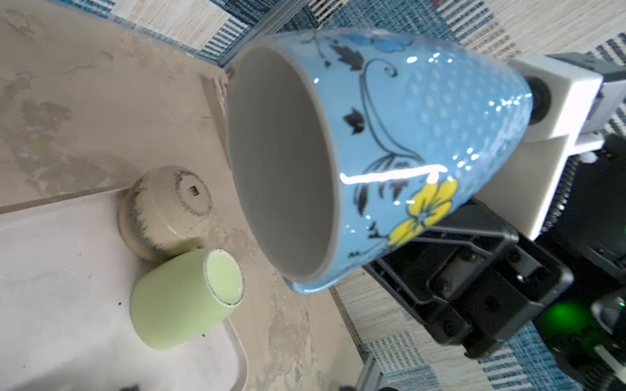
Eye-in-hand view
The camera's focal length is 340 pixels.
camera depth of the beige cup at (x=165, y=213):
33.8 cm.
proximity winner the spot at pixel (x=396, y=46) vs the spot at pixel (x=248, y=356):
The spot at pixel (x=396, y=46).
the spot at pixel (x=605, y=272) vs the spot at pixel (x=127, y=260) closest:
The spot at pixel (x=605, y=272).
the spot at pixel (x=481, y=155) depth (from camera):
12.5 cm.
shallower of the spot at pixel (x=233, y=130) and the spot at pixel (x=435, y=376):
The spot at pixel (x=233, y=130).
